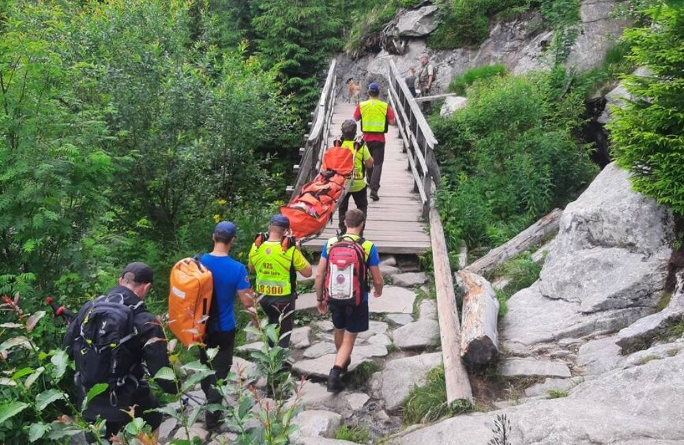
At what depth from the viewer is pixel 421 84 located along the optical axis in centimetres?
1678

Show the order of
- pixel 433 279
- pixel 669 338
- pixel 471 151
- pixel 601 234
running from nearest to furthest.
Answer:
1. pixel 669 338
2. pixel 601 234
3. pixel 433 279
4. pixel 471 151

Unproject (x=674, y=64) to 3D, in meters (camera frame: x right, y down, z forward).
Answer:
(3.10, -1.48, 5.27)

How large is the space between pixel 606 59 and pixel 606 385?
8.99 metres

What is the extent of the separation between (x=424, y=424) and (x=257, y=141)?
627 cm

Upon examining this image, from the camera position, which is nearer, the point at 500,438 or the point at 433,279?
the point at 500,438

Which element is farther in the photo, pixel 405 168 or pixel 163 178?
pixel 405 168

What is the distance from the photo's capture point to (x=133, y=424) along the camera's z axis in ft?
6.65

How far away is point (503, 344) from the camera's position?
531cm

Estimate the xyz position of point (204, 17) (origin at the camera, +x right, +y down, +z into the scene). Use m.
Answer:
(-2.47, -3.67, 10.13)

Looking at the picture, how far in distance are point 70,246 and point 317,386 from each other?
275 centimetres

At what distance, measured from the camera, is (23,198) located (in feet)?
16.2

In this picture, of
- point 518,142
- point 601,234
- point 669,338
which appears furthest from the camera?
point 518,142

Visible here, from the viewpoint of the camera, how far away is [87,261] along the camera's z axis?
564 cm

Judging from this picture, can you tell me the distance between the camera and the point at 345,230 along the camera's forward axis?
8.09m

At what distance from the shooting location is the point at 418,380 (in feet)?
16.9

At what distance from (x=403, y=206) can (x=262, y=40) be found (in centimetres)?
1118

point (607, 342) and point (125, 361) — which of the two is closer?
point (125, 361)

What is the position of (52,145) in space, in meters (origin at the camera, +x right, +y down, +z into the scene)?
(-2.66, -0.71, 5.19)

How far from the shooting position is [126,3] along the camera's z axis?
352 inches

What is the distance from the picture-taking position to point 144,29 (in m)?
8.81

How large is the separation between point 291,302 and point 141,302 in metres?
1.74

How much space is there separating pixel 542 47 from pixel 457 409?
12.2 meters
